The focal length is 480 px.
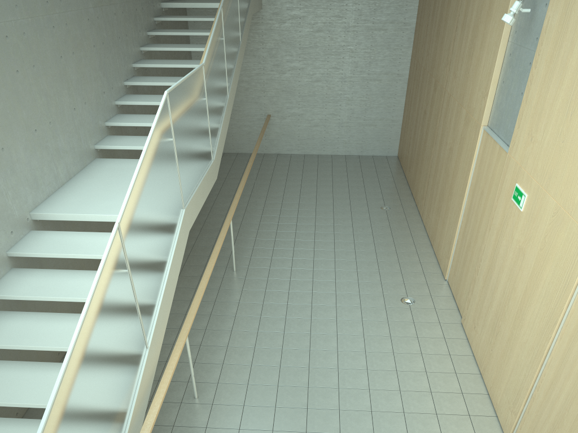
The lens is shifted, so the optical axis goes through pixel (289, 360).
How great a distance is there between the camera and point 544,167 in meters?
3.97

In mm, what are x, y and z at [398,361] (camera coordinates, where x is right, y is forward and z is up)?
(1239, 5439, -14)

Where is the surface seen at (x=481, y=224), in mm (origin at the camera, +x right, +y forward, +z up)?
(2211, 5501, 1553)

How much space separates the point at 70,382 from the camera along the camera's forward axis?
258 cm

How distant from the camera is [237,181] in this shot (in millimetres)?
10012

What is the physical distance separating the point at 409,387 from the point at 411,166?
6.25 metres

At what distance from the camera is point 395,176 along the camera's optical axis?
10.3m

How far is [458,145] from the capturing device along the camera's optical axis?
254 inches

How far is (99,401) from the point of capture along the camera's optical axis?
9.66 ft

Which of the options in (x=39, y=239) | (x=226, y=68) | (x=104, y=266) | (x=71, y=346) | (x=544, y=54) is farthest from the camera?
(x=226, y=68)

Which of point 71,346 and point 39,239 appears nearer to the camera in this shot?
point 71,346

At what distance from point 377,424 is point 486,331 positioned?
1628 mm

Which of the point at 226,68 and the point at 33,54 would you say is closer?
the point at 33,54

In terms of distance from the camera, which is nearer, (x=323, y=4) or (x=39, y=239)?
(x=39, y=239)

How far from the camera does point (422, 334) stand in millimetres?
5844

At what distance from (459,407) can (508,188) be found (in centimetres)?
222

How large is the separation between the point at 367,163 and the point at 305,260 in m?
4.95

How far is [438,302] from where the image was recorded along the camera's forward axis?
6396 millimetres

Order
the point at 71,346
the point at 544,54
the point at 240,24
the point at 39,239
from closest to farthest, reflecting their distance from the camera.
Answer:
the point at 71,346 → the point at 544,54 → the point at 39,239 → the point at 240,24

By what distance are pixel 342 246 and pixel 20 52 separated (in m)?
4.76

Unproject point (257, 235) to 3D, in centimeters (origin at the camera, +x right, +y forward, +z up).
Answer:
(-52, 800, 208)

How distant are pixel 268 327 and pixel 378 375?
59.9 inches

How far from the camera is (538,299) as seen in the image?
13.0 ft
